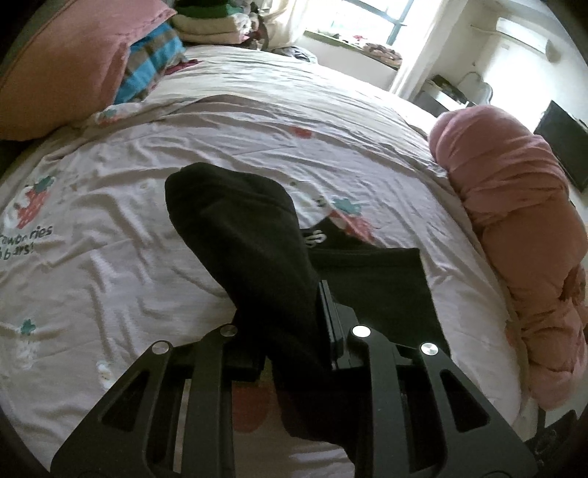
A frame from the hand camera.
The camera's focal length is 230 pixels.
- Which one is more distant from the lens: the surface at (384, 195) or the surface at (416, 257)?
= surface at (384, 195)
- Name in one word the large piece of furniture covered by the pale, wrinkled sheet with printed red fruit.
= Bed
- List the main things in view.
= Black gripper, black cloth, printed sheet, pink bundle, striped blue fabric, window, curtains
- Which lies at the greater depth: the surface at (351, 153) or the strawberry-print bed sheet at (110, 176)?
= surface at (351, 153)
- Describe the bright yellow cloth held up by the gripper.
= The held cloth is black, not yellow.
